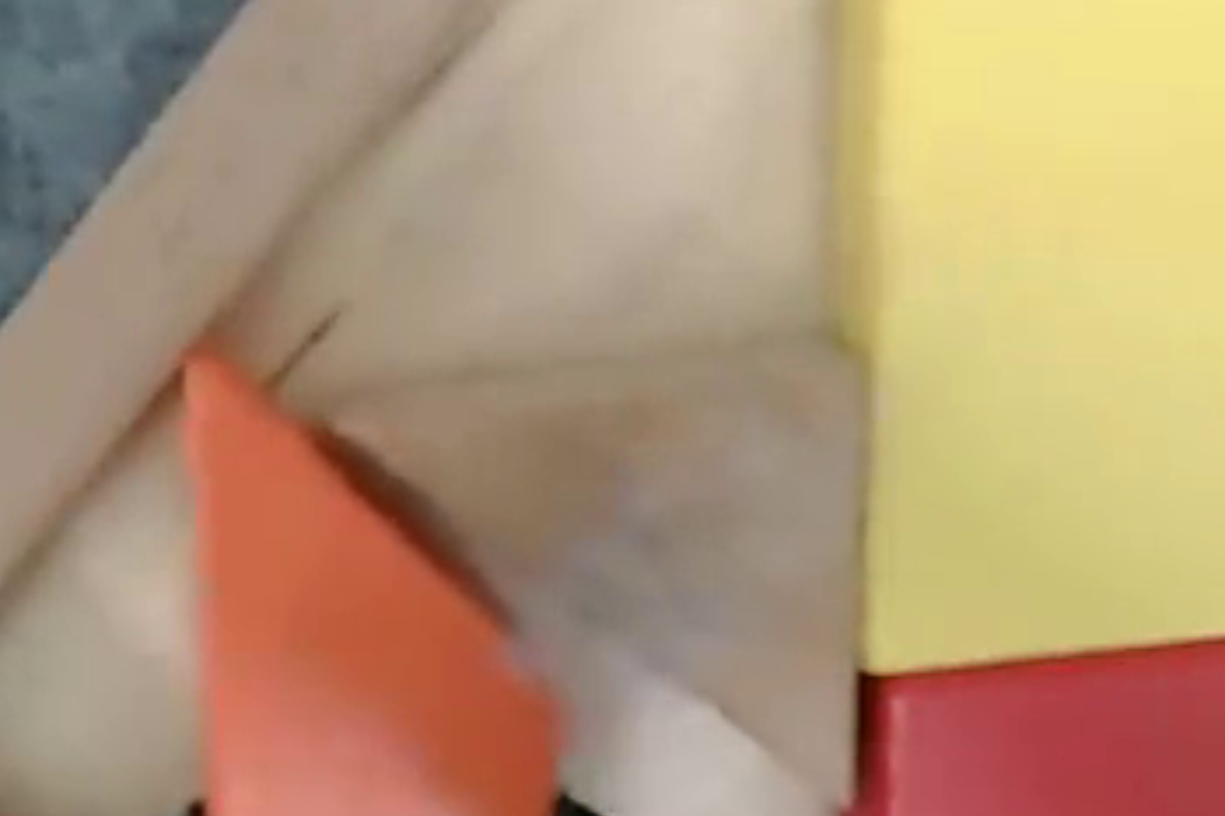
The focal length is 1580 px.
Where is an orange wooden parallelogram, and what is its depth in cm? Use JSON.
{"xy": [344, 712], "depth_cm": 10.7}
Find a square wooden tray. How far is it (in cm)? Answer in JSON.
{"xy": [40, 327], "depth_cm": 9.5}
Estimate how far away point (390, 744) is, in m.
0.108
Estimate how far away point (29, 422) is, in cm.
9.8
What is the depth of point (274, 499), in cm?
10.0
